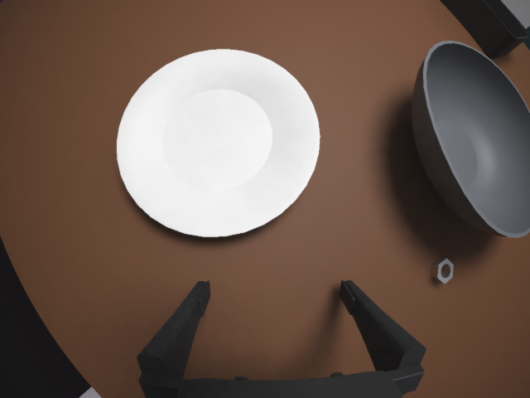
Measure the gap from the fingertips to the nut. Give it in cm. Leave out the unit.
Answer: 15.2
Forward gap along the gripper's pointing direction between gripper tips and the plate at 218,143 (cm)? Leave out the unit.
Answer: 3.5
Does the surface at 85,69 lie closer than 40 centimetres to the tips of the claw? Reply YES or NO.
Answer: YES
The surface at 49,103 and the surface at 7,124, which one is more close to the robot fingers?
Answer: surface at 49,103
